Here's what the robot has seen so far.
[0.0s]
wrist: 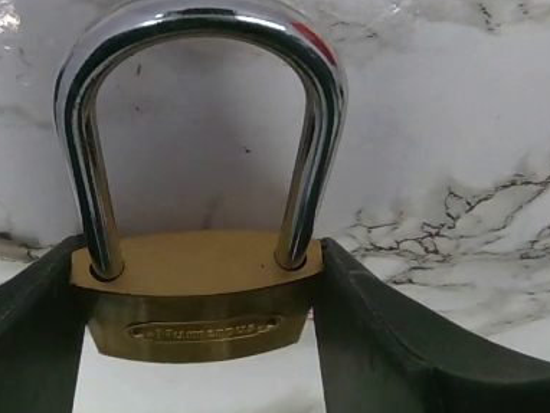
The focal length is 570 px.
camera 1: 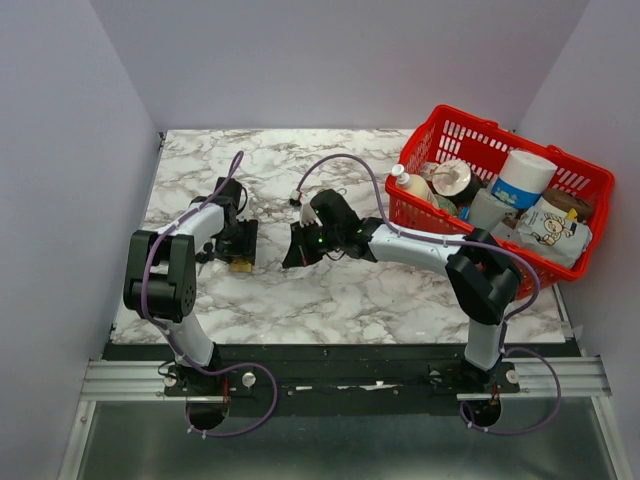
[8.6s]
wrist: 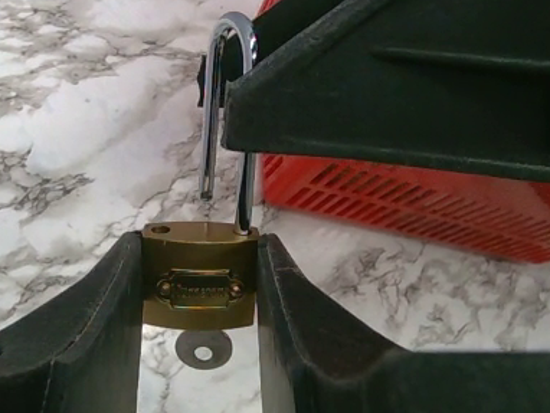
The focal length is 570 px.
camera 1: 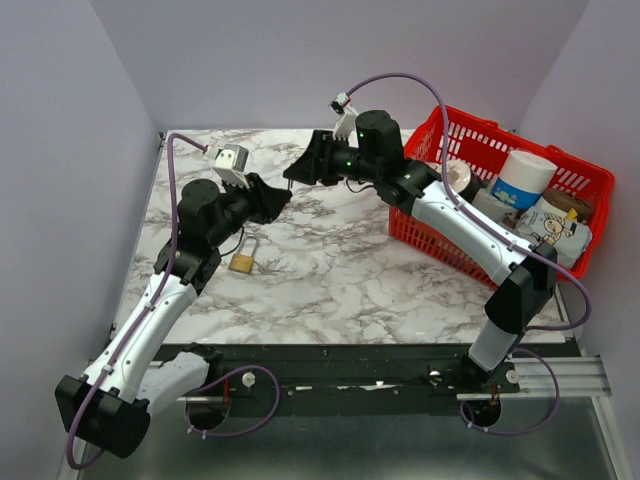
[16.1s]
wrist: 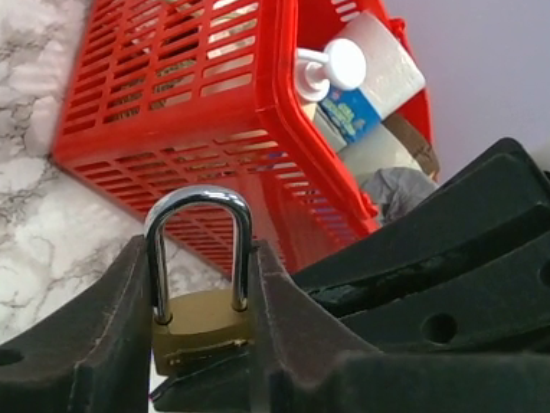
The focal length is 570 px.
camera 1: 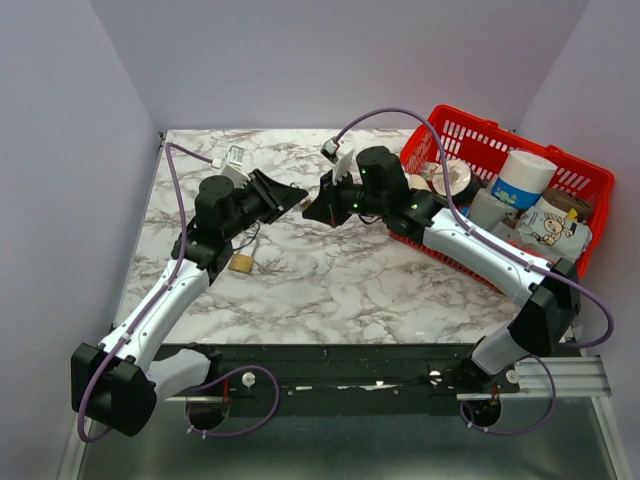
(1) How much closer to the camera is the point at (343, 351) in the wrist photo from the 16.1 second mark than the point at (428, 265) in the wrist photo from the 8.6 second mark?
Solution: 54.8 cm
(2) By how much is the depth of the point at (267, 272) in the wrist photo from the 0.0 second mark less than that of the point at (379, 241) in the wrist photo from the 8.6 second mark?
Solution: 47.8 cm
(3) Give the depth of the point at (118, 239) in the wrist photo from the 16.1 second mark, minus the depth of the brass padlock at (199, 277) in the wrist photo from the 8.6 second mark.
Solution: 42.1 cm
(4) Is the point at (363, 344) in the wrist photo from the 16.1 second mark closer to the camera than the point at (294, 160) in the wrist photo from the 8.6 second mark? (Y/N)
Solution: Y
